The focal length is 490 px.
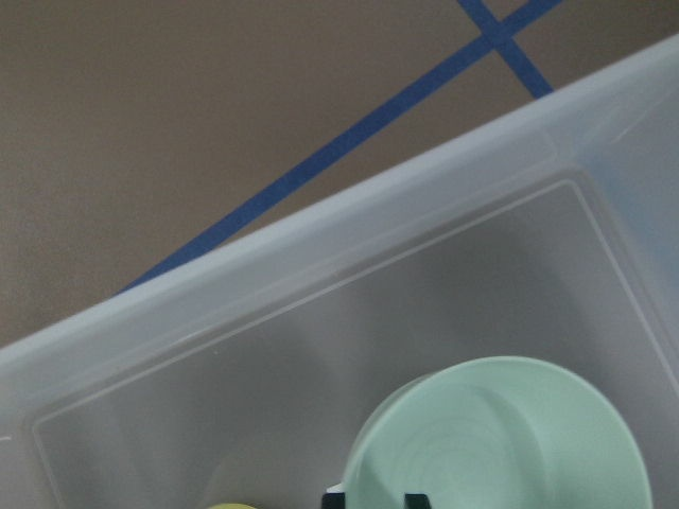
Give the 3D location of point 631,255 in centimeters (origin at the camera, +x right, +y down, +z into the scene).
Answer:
(13.6, -0.1, 23.0)

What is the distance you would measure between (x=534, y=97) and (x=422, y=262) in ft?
0.325

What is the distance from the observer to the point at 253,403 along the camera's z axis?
0.776ft

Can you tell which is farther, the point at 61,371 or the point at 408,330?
the point at 408,330

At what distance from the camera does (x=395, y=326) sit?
0.773ft

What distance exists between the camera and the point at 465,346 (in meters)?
0.233

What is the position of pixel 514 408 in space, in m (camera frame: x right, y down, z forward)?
(0.077, 0.067, 0.219)

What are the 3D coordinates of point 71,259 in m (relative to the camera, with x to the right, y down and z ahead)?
(-0.137, 0.001, 0.251)

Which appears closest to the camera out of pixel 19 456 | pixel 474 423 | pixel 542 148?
pixel 542 148

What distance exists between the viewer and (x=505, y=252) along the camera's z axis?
0.773 ft

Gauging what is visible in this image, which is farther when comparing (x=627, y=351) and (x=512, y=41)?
(x=512, y=41)

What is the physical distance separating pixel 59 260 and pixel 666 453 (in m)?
0.305

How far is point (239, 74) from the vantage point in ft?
0.837

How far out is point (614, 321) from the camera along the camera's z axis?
9.00 inches

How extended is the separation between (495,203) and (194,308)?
0.146 meters

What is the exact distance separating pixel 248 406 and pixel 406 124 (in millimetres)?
158

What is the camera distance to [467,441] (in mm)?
221

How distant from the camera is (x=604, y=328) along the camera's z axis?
0.751 ft

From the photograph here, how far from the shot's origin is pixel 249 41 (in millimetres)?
257

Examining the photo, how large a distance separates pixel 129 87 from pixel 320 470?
0.710 ft

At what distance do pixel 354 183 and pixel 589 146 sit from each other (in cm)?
10.8

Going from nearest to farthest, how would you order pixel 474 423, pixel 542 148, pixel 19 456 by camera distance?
pixel 542 148 → pixel 474 423 → pixel 19 456

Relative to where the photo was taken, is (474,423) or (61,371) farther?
(474,423)
